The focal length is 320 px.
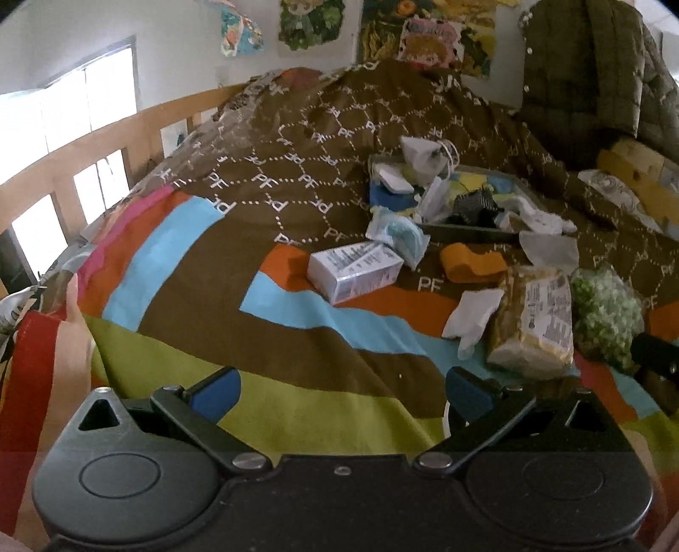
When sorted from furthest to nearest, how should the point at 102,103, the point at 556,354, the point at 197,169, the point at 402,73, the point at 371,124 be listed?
the point at 102,103 > the point at 402,73 > the point at 371,124 > the point at 197,169 > the point at 556,354

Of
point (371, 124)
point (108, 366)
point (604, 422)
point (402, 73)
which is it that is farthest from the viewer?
point (402, 73)

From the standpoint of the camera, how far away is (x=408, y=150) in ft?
1.89

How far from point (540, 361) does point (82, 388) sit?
39.8cm

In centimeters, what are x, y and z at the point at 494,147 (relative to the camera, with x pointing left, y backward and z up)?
(-36.2, -65.1, 35.7)

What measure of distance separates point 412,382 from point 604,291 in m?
0.31

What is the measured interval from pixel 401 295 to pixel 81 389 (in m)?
0.36

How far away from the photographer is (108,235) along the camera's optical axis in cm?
27.4

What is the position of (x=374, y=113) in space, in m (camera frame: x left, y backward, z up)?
(-0.071, -0.668, 0.431)

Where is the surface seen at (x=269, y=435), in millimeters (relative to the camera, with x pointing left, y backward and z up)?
(52, -201, -97)

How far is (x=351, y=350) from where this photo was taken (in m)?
0.28

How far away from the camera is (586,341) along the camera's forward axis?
317mm

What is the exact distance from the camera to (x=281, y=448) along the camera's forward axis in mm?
197

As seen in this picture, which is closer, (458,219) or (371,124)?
(458,219)

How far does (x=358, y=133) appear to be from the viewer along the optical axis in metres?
0.64

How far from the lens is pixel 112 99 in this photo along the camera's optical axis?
3.578 ft

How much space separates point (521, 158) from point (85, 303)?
871 millimetres

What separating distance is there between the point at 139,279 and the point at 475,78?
1323mm

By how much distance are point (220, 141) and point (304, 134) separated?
17.8cm

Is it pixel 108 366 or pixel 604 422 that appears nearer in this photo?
pixel 604 422

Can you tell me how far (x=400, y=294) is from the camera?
1.322 ft

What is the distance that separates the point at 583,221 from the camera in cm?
52.1

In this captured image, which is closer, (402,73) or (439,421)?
(439,421)
